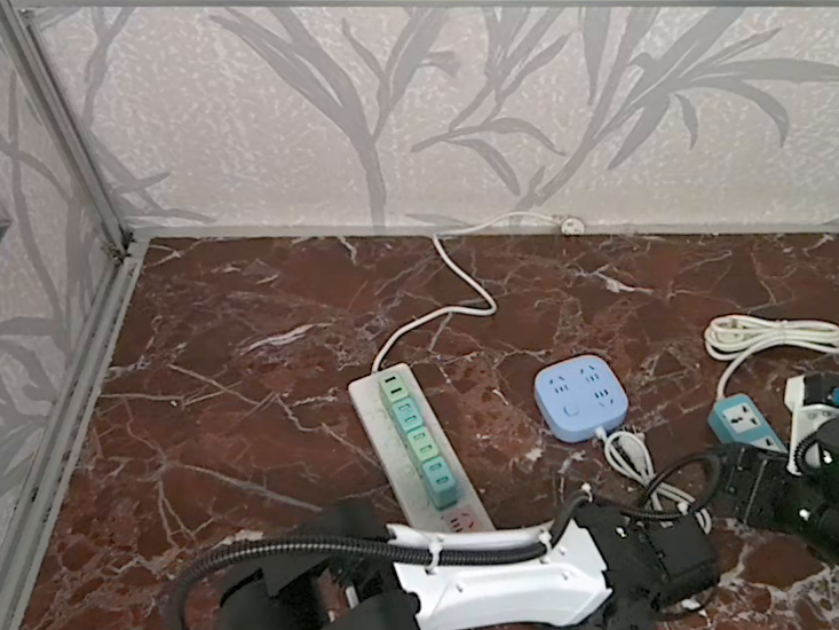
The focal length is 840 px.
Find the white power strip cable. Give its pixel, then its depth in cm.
(449, 314), 114.6 cm
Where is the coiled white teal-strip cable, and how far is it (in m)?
(731, 337), 1.099 m
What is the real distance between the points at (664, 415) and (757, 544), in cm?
19.0
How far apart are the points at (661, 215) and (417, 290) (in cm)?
39.4
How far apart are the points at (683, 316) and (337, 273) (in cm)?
49.2
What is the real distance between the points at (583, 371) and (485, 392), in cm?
12.6
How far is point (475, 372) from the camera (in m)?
1.095
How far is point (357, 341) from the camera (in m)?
1.127
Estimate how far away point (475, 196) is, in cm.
124.9
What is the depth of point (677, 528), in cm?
70.0
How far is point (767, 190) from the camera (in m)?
1.251
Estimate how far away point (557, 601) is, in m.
0.583
